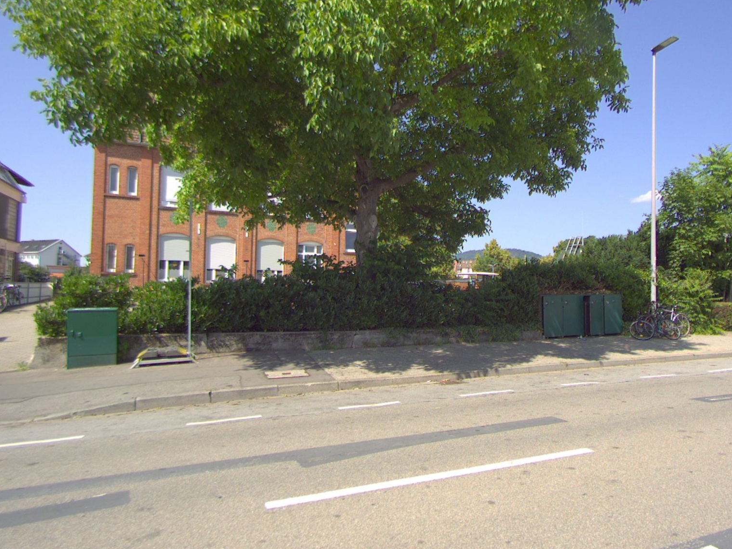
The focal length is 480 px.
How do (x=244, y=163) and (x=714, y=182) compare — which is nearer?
(x=244, y=163)

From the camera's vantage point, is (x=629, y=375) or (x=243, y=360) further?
(x=243, y=360)

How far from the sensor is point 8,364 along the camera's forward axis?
10.00 metres

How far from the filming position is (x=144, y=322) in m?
10.2

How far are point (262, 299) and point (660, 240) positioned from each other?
1648 cm

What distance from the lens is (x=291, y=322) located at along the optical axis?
1101 centimetres

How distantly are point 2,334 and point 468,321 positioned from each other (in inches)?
511

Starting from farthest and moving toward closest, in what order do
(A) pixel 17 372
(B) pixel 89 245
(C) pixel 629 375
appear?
(B) pixel 89 245 > (A) pixel 17 372 > (C) pixel 629 375

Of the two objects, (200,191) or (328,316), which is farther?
(200,191)

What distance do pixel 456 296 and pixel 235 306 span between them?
5805mm

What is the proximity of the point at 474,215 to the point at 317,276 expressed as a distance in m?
5.67

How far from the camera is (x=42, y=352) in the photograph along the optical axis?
9.40 m

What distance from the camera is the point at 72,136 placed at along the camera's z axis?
9.09 metres

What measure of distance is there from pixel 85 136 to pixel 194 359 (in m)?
4.44

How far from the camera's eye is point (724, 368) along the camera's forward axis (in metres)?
8.80

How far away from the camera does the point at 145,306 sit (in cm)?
1038

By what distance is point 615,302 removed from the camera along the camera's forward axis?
14.4 m

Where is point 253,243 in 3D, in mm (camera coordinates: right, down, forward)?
(-7039, -1901, 30734)

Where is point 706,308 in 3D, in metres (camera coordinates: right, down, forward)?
(11.92, 1.15, 15.74)

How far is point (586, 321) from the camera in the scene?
45.5ft

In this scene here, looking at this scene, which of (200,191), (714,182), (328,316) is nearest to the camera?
(328,316)

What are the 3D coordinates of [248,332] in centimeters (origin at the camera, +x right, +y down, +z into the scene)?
(-256, 121, 1064)

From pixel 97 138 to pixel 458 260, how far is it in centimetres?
827
